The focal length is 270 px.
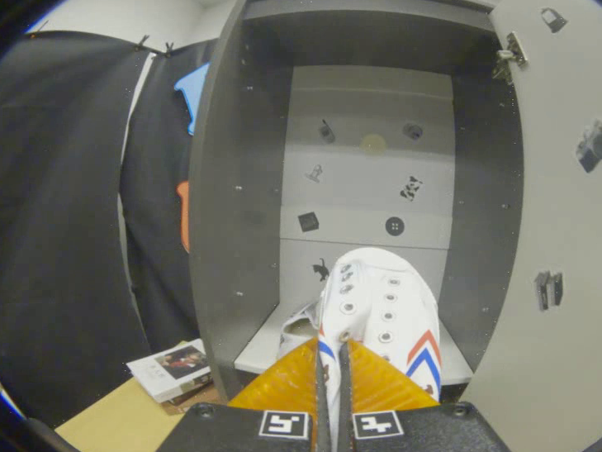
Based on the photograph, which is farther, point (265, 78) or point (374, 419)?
point (265, 78)

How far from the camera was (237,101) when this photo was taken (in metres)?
0.321

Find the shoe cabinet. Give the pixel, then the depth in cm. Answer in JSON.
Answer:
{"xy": [242, 181], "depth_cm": 36.9}

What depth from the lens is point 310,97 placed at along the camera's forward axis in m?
0.497

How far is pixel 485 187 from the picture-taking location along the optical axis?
12.50 inches

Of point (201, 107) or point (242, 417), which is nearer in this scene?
point (242, 417)

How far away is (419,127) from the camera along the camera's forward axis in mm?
455

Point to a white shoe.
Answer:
(381, 309)

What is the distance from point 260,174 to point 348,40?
324 millimetres

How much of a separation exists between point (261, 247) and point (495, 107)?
1.473 ft

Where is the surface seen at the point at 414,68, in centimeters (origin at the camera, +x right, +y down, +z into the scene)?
(23.1, -39.1, 43.3)

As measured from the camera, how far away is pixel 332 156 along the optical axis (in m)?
0.500

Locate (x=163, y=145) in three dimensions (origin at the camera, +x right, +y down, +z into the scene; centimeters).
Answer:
(-49.8, -32.6, 81.5)

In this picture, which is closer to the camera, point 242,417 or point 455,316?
point 242,417

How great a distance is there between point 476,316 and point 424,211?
25.4 centimetres

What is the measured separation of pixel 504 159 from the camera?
0.255 meters

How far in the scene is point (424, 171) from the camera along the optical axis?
0.464 m

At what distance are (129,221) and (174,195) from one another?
0.228 m

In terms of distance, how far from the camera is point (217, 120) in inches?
11.43
